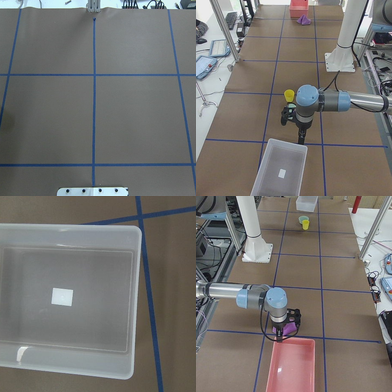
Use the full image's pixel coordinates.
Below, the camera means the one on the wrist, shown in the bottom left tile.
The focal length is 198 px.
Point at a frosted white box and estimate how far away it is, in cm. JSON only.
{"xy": [66, 298], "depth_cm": 42.3}
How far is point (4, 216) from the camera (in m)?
0.440
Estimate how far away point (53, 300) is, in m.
0.425
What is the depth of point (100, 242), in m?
0.391
